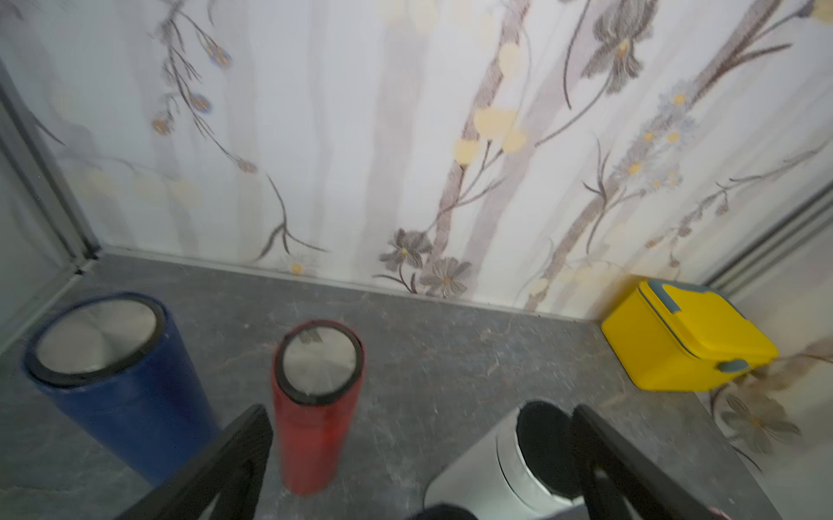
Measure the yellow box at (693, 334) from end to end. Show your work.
Actual size ~ 25.3 cm
Endpoints: (642, 389), (727, 300)
Apparent size = sqrt((727 - 642)**2 + (389 - 300)**2) = 123 px
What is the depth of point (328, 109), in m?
0.377
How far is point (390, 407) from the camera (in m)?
0.410
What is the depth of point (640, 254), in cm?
60.0
